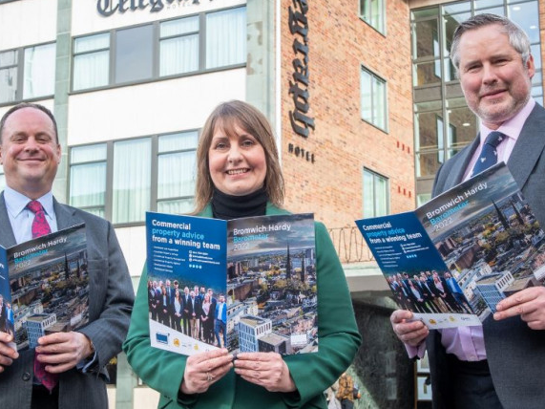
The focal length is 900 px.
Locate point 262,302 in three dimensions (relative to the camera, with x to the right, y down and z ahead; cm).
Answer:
(-3, 33, 302)

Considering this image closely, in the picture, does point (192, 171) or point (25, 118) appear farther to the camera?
point (192, 171)

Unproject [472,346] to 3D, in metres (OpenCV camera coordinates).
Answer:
(0.70, 0.49, 3.14)

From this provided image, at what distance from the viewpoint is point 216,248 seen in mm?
2987

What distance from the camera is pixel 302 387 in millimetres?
3088

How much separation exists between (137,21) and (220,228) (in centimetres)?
2161

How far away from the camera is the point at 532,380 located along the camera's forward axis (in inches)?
113

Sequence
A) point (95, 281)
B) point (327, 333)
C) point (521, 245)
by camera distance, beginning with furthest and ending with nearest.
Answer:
point (95, 281), point (327, 333), point (521, 245)

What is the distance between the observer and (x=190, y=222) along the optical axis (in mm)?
2996

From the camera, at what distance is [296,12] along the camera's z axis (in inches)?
910

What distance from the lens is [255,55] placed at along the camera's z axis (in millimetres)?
21979

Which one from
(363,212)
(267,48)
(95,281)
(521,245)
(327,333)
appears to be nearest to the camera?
(521,245)

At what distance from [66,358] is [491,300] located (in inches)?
65.7

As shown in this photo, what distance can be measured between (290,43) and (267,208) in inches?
773

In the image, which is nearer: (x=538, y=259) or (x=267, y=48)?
(x=538, y=259)

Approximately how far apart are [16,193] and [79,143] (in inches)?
808

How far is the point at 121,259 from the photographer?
4.21 metres

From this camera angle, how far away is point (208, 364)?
2997 mm

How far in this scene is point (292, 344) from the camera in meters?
3.05

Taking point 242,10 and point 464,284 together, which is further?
point 242,10

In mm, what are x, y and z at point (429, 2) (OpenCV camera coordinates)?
(5156, -6608, 29503)

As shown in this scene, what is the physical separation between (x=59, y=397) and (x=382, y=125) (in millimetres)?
24496

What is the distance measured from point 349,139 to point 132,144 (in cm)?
616
